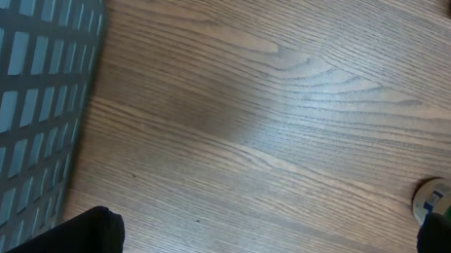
wrist-cam end effector alignment to the grey basket at column 30, row 13: left by 14.1 cm, up by 4.4 cm
fingertip approach offset of the grey basket at column 30, row 13: 12.4 cm
